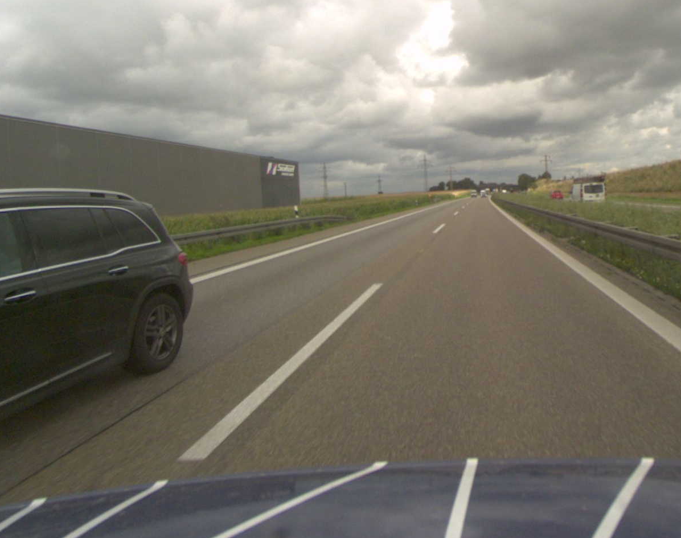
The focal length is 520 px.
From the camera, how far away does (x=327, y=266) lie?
43.4ft

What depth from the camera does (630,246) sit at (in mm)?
8513

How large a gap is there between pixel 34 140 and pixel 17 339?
3264 inches

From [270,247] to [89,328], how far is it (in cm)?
1490

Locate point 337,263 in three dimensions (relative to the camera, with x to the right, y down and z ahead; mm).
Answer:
(97, -168, 13706)

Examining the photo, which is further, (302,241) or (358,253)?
(302,241)

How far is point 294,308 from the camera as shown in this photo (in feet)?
28.0

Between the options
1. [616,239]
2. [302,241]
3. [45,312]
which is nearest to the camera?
[45,312]

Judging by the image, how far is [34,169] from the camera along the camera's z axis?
253 feet

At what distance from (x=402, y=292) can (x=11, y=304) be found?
5895mm

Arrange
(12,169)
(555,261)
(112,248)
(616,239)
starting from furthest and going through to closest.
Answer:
1. (12,169)
2. (555,261)
3. (616,239)
4. (112,248)

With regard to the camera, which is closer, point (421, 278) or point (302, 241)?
point (421, 278)

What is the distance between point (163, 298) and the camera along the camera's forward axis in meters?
5.49

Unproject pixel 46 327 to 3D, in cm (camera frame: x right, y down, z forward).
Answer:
(-191, 36, 431)

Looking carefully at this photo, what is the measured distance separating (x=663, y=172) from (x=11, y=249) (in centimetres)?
7397

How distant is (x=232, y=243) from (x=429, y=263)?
9.88 m

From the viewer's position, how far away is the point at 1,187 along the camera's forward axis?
240 ft

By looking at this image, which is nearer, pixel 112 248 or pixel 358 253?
pixel 112 248

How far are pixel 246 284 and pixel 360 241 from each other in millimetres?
8806

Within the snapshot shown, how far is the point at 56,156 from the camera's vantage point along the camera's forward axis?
8017 centimetres

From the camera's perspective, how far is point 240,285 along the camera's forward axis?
11317 millimetres

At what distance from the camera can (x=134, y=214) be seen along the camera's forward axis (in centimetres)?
570

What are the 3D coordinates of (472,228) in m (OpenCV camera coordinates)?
(6.25, -1.84, 23.46)
